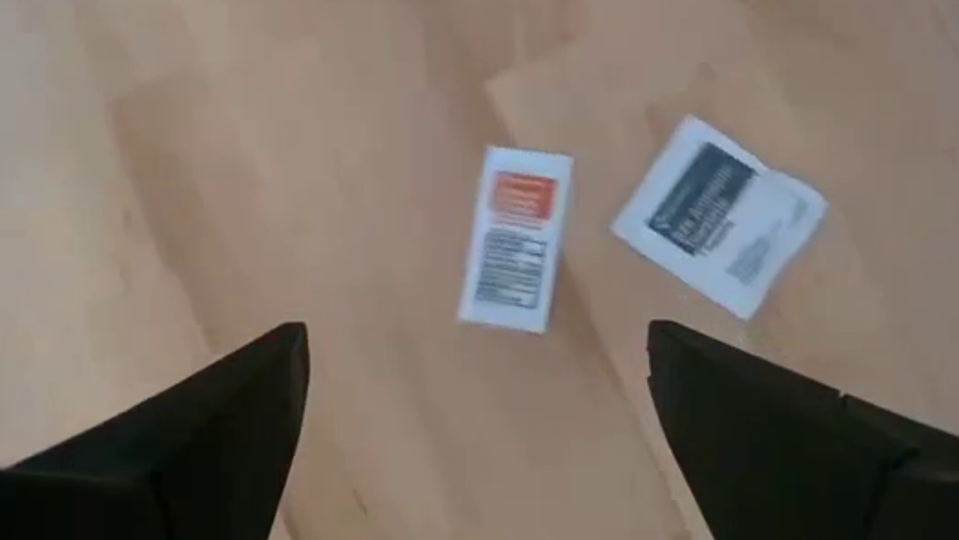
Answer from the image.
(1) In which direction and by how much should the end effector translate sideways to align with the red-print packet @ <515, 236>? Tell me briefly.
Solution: Just about 2.1 cm to the right.
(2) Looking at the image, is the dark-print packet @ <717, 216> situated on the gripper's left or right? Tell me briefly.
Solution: Right, I think.
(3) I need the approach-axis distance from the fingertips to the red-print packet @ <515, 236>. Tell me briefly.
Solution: 10.8 cm ahead.
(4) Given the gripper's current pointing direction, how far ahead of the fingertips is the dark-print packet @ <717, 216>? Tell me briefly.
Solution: The dark-print packet @ <717, 216>: 10.1 cm.
